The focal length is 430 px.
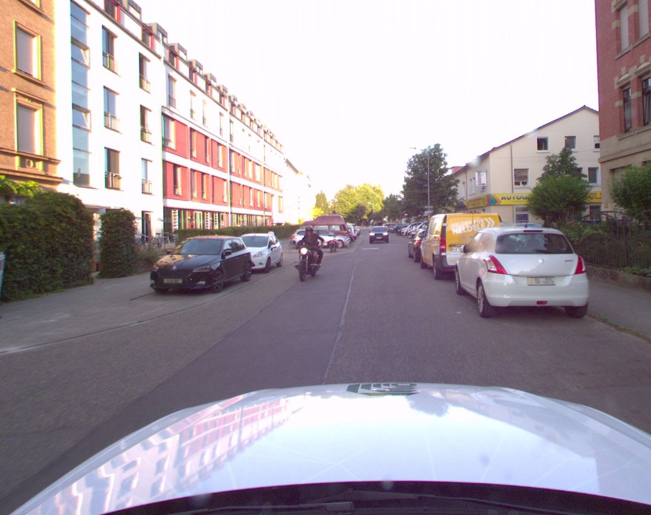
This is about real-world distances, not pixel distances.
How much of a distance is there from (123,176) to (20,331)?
72.6 ft

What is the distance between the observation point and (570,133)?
36.1 m

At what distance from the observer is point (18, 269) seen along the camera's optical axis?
1111 cm

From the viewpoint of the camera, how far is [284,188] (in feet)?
248

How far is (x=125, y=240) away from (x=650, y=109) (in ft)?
69.8

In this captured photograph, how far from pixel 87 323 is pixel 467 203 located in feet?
144

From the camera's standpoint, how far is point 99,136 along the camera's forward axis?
2559 centimetres

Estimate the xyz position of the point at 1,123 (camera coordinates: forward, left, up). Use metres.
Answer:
(19.35, 13.42, 5.64)

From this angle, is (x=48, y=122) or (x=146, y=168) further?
(x=146, y=168)

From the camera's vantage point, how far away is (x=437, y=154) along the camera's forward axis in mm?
40868

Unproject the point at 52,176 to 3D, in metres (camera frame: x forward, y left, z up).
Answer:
(22.16, 12.94, 3.93)

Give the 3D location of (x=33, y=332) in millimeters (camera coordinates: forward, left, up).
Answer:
(7911, 4780, -1180)

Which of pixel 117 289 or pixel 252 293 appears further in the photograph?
pixel 117 289

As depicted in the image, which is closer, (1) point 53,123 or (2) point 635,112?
(2) point 635,112

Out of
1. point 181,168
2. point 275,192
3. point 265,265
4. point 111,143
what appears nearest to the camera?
point 265,265

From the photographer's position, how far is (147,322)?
8.34 metres

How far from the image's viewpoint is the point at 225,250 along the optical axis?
12.4m

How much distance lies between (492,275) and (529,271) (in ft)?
1.84

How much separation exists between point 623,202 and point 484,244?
388 cm

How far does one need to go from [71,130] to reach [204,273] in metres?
17.0

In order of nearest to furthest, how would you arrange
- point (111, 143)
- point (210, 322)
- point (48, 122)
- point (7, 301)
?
point (210, 322) → point (7, 301) → point (48, 122) → point (111, 143)

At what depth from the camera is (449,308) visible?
7.64 metres

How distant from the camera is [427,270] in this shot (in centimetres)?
1411
